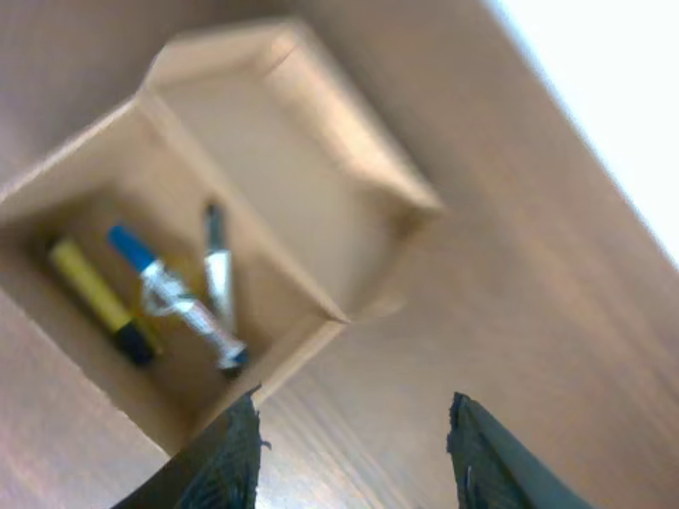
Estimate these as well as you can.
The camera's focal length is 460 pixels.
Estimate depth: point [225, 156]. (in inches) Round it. Around 13 inches.
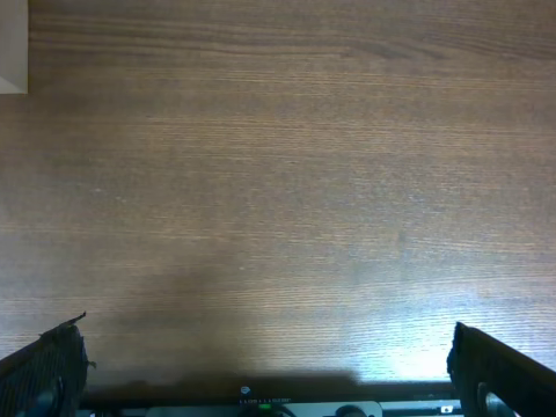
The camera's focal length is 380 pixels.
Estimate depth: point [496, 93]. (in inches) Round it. Around 15 inches.
